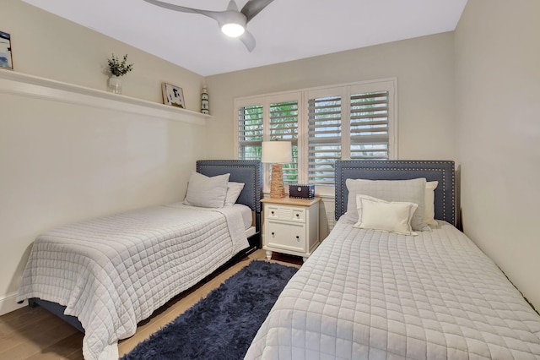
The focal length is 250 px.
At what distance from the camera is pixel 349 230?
2.03 metres

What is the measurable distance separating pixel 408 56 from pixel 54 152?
3.60 metres

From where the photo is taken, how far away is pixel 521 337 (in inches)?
32.1

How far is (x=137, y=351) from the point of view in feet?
5.08

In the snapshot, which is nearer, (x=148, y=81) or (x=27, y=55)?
(x=27, y=55)

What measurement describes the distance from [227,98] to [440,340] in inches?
141

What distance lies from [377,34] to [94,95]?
115 inches

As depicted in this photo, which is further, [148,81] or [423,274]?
[148,81]

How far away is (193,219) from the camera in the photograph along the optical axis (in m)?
2.42

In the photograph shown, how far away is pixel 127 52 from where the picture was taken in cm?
283

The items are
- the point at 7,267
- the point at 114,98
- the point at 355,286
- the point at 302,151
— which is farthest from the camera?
the point at 302,151

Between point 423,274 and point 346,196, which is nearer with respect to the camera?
point 423,274

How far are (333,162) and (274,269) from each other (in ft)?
4.61

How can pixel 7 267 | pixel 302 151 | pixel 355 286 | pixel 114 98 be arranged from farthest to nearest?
pixel 302 151 → pixel 114 98 → pixel 7 267 → pixel 355 286

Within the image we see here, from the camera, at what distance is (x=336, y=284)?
1.15 metres

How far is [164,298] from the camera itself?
194 centimetres

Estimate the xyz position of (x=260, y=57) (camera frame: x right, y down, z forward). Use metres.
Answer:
(-0.12, -1.54, 3.14)

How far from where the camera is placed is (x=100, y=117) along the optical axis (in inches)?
101

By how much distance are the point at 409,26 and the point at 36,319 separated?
161 inches

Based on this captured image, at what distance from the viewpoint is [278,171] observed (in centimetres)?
316

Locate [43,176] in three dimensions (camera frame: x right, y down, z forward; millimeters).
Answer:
(-1973, -33, 2186)

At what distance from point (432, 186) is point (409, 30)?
1.57 meters

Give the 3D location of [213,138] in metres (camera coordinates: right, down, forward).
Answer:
(-0.88, -0.64, 3.87)
